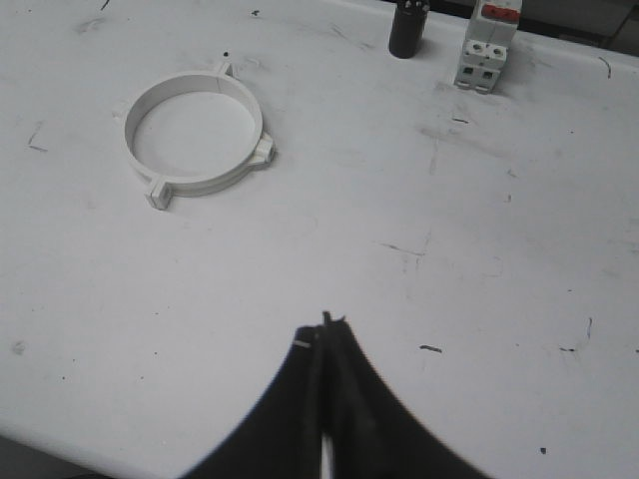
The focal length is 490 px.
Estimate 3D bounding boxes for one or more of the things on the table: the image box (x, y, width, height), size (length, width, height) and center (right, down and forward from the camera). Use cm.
white plastic ring: [124, 63, 151, 147]; [12.2, 12.0, 2.0]; [-10.7, -9.3, 42.5] cm

